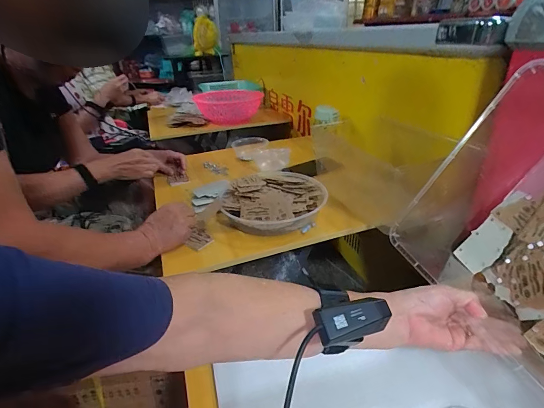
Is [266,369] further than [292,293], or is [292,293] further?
[266,369]

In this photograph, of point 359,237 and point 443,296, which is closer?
point 443,296

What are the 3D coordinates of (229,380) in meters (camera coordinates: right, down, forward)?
(-0.054, 0.223, 0.407)

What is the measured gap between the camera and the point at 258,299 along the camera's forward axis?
0.321 meters

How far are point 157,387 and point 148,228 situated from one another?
0.284 m

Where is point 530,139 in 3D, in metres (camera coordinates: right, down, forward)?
(0.472, -0.117, 0.590)

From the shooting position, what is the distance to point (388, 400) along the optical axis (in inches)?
14.79

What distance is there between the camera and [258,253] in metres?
0.616

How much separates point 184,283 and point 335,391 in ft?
0.777

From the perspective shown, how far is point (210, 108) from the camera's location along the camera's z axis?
202.1 centimetres

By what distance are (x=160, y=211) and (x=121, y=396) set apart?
33.2 centimetres

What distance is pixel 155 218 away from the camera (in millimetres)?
626

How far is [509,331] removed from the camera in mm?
396

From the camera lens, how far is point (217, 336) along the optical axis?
0.976ft

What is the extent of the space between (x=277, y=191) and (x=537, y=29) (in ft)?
1.670

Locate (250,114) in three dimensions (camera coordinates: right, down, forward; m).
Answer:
(-0.136, -0.556, 2.012)

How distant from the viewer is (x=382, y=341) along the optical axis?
0.380 m

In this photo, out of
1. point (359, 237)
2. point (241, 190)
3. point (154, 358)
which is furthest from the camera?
point (359, 237)

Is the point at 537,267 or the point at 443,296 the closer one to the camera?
the point at 443,296

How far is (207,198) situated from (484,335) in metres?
0.611

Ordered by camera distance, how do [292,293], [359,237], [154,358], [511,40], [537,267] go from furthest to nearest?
1. [359,237]
2. [511,40]
3. [537,267]
4. [292,293]
5. [154,358]

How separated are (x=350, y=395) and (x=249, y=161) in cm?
82.2

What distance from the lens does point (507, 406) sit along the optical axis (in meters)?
0.370
